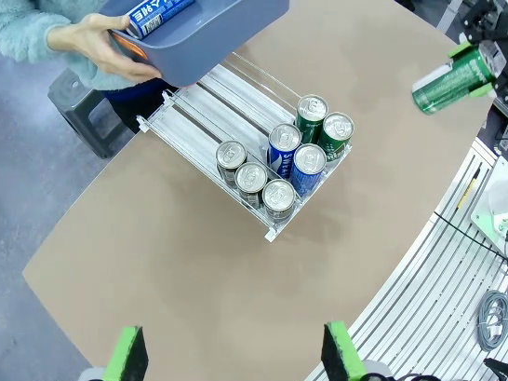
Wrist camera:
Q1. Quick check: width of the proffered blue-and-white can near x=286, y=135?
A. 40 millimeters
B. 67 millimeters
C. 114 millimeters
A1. A. 40 millimeters

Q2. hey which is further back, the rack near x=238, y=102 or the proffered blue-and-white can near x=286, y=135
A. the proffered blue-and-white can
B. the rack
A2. B. the rack

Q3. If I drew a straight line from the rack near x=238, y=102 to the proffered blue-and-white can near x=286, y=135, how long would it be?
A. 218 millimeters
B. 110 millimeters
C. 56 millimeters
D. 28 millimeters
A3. A. 218 millimeters

